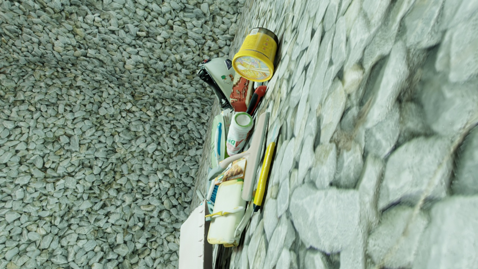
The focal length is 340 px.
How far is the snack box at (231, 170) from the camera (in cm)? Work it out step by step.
Edges: (215, 184), (245, 158)
Physical span across the line of sight: about 11.4 cm
Apparent span = sqrt((245 - 215)^2 + (184 - 158)^2) = 40 px
Distance from the camera = focal length * physical span / apparent span = 340 * 11.4 / 40 = 96.9 cm
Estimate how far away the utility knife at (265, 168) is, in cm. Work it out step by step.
Edges: (276, 125), (255, 212)
Physical span across the line of sight: about 19.1 cm
Apparent span = sqrt((276 - 255)^2 + (212 - 125)^2) = 89 px
Distance from the camera = focal length * physical span / apparent span = 340 * 19.1 / 89 = 73.0 cm
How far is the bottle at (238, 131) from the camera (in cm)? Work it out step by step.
Edges: (243, 111), (232, 155)
Physical span across the line of sight: about 14.6 cm
Apparent span = sqrt((243 - 232)^2 + (155 - 111)^2) = 45 px
Distance from the camera = focal length * physical span / apparent span = 340 * 14.6 / 45 = 110.3 cm
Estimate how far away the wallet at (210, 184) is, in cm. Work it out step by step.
Edges: (211, 168), (209, 201)
Physical span across the line of sight: about 11.8 cm
Apparent span = sqrt((211 - 209)^2 + (201 - 168)^2) = 33 px
Distance from the camera = focal length * physical span / apparent span = 340 * 11.8 / 33 = 121.6 cm
